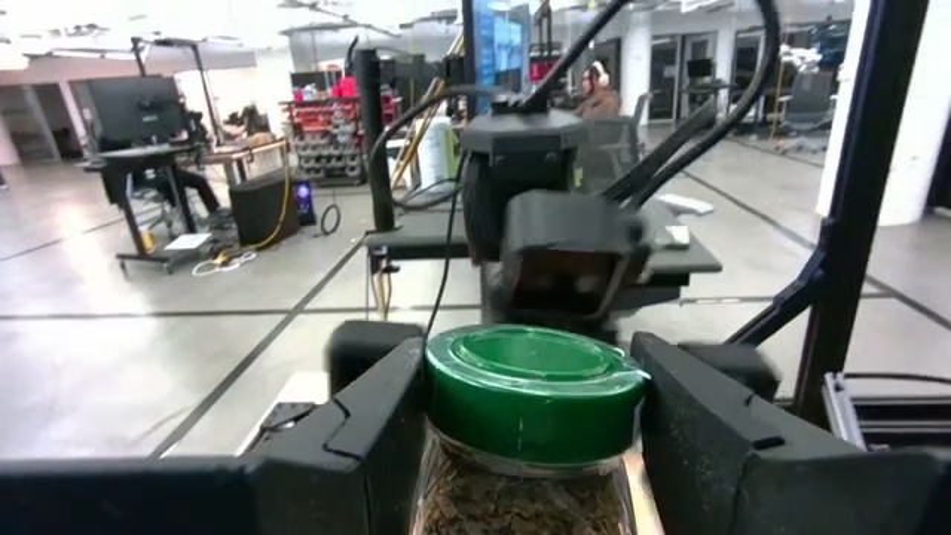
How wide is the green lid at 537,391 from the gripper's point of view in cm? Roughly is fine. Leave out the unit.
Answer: 4
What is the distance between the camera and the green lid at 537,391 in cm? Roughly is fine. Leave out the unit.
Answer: 8
